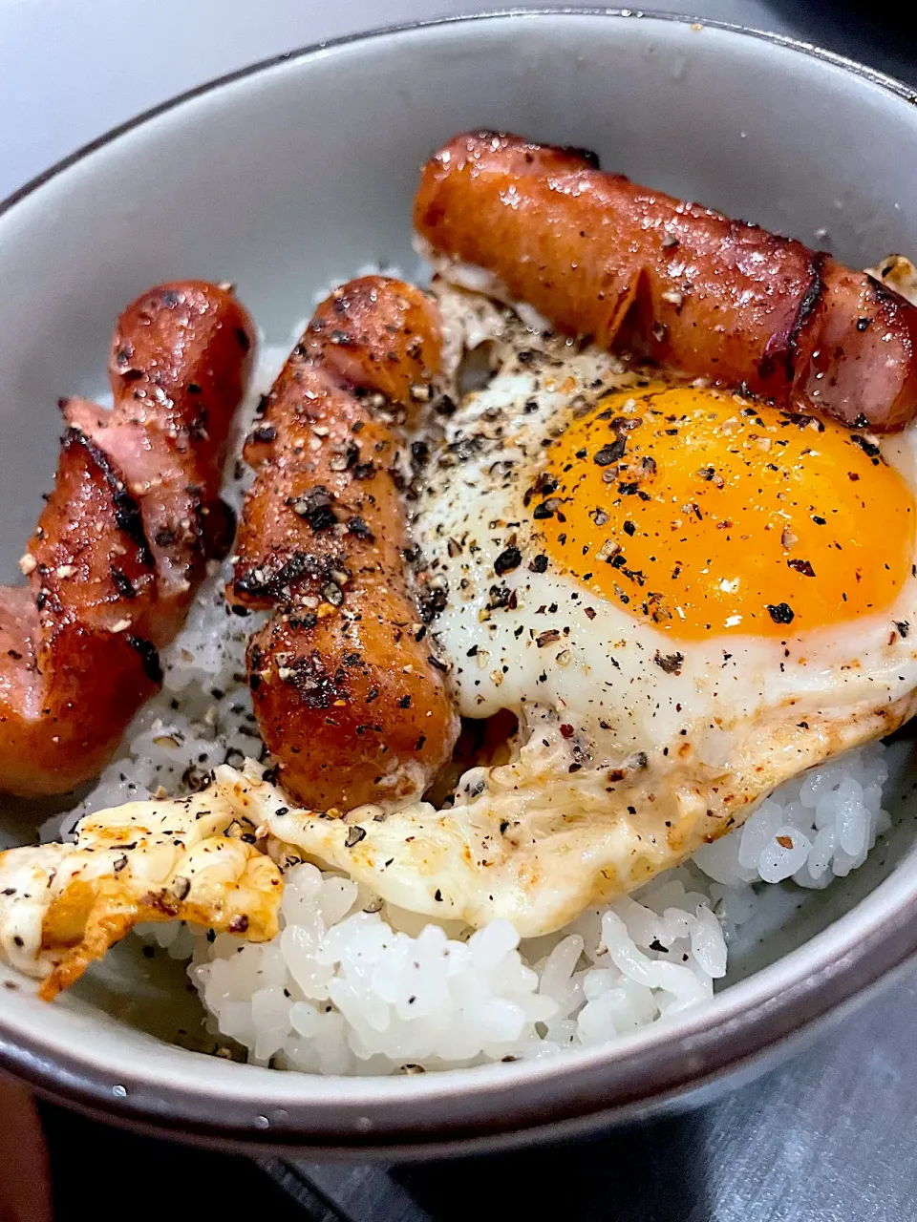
<question>What's nearer the camera in this picture, the sausage located at (345, 558) or the surface at (24, 321)?
Options: the surface at (24, 321) | the sausage located at (345, 558)</question>
<answer>the sausage located at (345, 558)</answer>
<question>The surface at (52, 756) is how far from the camera?
Options: 0.426m | 0.167m | 0.267m | 0.105m</question>
<answer>0.167m</answer>
<question>I'd like the distance from the camera to the surface at (637, 420).
Options: 0.173m | 0.094m</question>
<answer>0.173m</answer>
<question>distance from camera to the surface at (511, 275)?
Options: 0.101m | 0.194m</question>
<answer>0.194m</answer>
